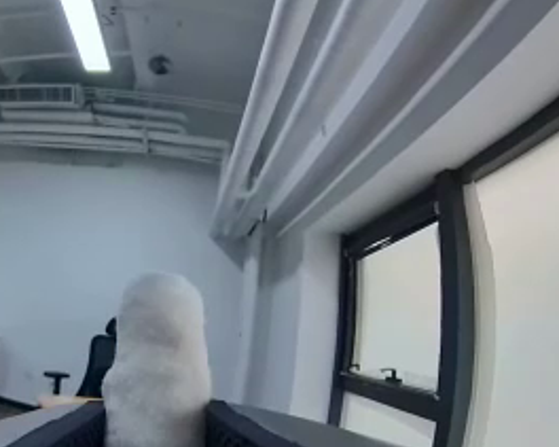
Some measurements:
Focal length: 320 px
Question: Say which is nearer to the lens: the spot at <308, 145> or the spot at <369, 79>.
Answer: The spot at <369, 79>

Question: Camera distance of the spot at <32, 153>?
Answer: 2.71 m

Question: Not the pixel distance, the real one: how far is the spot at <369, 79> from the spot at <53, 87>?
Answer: 2.54 m

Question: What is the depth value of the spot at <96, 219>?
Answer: 2.72 m

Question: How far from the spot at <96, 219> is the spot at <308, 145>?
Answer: 2.22 m

